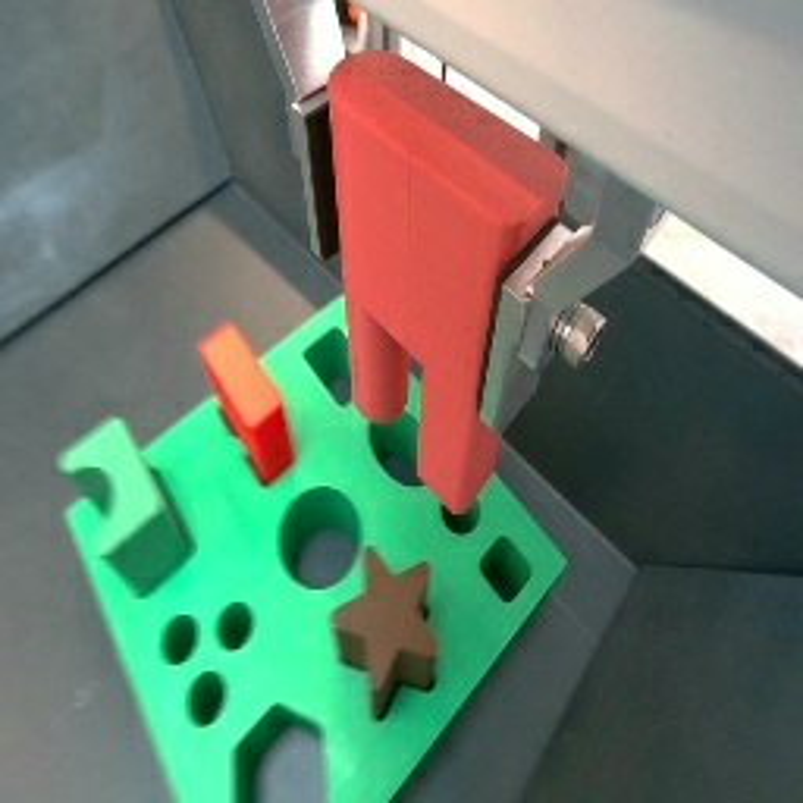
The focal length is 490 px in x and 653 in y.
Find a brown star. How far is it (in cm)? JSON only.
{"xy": [387, 635], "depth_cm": 23.5}
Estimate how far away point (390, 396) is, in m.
0.190
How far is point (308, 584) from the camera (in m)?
0.344
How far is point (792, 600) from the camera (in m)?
0.268
